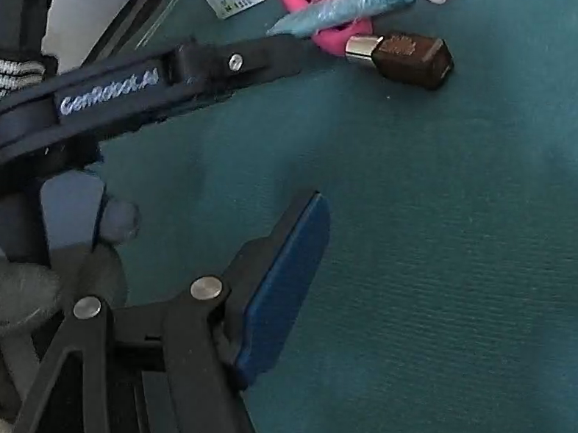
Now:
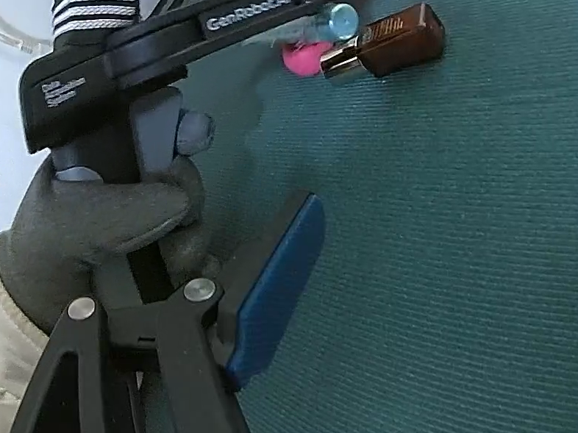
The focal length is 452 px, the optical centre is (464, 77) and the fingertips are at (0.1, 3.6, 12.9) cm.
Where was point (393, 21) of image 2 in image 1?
[404, 41]
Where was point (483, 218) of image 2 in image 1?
[489, 223]
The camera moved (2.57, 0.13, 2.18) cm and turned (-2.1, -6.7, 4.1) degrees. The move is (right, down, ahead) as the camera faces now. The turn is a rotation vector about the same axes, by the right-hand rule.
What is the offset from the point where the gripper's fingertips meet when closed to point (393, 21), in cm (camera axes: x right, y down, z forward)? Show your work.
Match in image 1: (404, 41)
Lens distortion: small
Without the rotation = (404, 41) rotated by (2.1, 6.7, -4.1) degrees = (454, 27)
Parallax in x = 454 - 393 = 61 px
Pixels from centre = 454 - 464 = -10 px
Depth = (focal length · move right - pixels from centre · move ahead) / parallax = (452 · 2.57 - (-10) · 2.18) / 61 = (1161.64 - (-21.8)) / 61 = 1183.44 / 61 = 19.4 cm
Right of the camera = (x - centre x) · depth / focal length = (393 - 464) · 19.4 / 452 = -3.0 cm
Down from the camera = (y - centre y) · depth / focal length = (21 - 77) · 19.4 / 452 = -2.4 cm
From the fingertips = (right, down, depth) - fingertips = (-3.0, -2.4, 19.4) - (0.1, 3.6, 12.9) = (-3.1, -6.0, 6.5) cm
Between the fingers? no
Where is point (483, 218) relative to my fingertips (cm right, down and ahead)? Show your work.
Match in image 1: (489, 223)
Lens distortion: small
Without the rotation = (489, 223) rotated by (2.1, 6.7, -4.1) degrees = (552, 203)
Parallax in x = 552 - 483 = 69 px
Pixels from centre = 552 - 464 = 88 px
Depth = (focal length · move right - pixels from centre · move ahead) / parallax = (452 · 2.57 - 88 · 2.18) / 69 = (1161.64 - 191.84) / 69 = 969.8 / 69 = 14.1 cm
Right of the camera = (x - centre x) · depth / focal length = (483 - 464) · 14.1 / 452 = 0.6 cm
Down from the camera = (y - centre y) · depth / focal length = (218 - 77) · 14.1 / 452 = 4.4 cm
From the fingertips = (right, down, depth) - fingertips = (0.6, 4.4, 14.1) - (0.1, 3.6, 12.9) = (0.5, 0.8, 1.2) cm
Between the fingers? maybe
